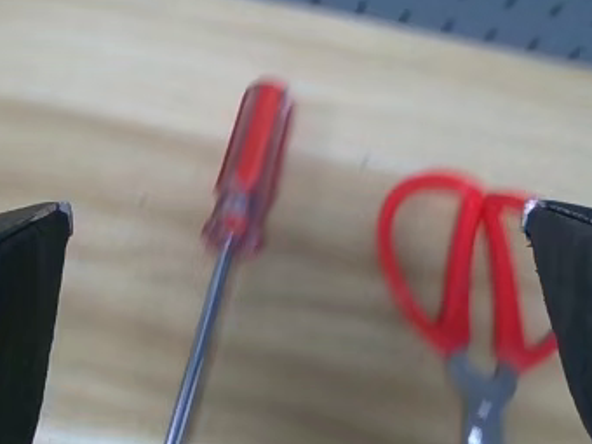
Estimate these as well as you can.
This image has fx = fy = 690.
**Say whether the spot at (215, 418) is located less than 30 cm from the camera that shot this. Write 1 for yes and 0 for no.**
1

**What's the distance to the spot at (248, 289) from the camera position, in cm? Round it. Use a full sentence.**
Along the camera's viewing axis, the spot at (248, 289) is 26 cm out.

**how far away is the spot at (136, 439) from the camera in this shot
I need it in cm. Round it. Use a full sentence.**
Relative to the camera, the spot at (136, 439) sits at a depth of 22 cm.

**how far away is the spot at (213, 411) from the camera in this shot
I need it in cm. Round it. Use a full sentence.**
The z-distance from the camera to the spot at (213, 411) is 23 cm.

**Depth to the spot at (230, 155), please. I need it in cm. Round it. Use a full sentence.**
The spot at (230, 155) appears at a camera distance of 27 cm.

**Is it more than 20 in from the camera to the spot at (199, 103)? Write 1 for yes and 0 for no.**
0

